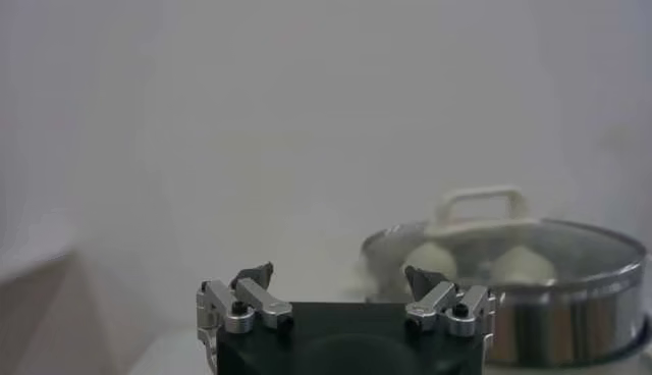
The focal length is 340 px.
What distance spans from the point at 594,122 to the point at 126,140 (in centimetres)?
102.3

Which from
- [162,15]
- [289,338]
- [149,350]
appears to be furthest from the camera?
[162,15]

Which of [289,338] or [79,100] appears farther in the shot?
[79,100]

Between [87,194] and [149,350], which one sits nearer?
[149,350]

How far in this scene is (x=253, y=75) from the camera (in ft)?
2.27

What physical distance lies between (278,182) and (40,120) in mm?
492

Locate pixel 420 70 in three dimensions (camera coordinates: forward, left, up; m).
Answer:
(0.719, -0.202, 0.262)

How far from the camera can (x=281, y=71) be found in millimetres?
694

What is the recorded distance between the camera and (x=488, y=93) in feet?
2.43

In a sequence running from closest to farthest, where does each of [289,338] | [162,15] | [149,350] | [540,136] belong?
1. [289,338]
2. [149,350]
3. [162,15]
4. [540,136]

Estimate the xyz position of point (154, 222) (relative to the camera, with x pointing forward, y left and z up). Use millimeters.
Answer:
(712, 366, -63)

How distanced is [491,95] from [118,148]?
807mm

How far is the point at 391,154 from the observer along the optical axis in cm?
74.0

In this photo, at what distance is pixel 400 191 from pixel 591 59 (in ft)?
1.68

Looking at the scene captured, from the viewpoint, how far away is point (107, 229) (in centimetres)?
70.9

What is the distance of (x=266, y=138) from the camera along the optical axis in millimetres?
708

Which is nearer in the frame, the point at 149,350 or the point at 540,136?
the point at 149,350

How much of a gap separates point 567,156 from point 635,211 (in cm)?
21.4

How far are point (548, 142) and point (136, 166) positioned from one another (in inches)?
35.68

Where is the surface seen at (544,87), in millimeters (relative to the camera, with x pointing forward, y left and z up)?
(743, -488, 236)

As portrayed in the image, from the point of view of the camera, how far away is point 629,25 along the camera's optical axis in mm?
734

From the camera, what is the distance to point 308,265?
754 mm

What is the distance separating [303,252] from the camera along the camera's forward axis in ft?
2.46
